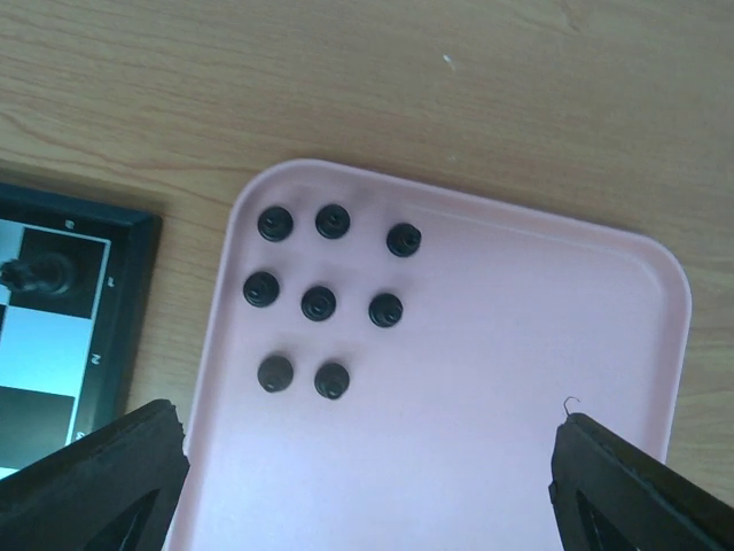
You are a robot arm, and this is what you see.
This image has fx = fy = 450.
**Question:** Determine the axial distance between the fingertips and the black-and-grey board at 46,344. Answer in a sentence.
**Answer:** In the gripper's forward direction, the gap from the tips to the black-and-grey board at 46,344 measures 73 millimeters.

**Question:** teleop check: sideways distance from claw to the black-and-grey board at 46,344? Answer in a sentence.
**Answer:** Lining my fingers up with the black-and-grey board at 46,344 takes a sideways move of 129 millimeters to the left.

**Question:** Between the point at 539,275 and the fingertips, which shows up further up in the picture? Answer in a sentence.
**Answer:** The point at 539,275 is further up in the picture.

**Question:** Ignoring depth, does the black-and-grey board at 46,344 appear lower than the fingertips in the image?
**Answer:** No.

